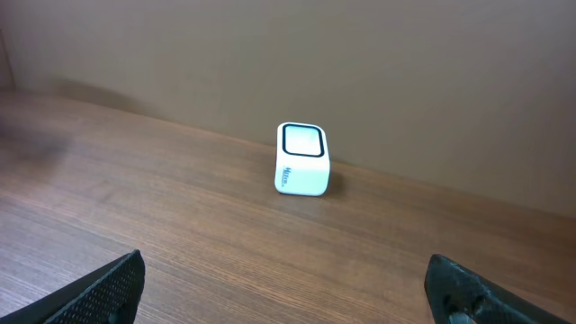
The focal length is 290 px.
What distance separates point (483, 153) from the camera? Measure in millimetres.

540

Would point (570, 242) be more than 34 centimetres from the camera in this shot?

yes

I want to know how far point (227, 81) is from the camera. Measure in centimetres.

63.9

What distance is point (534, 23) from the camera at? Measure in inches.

17.4

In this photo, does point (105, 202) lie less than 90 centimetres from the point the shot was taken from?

yes

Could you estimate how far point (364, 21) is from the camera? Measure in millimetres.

511

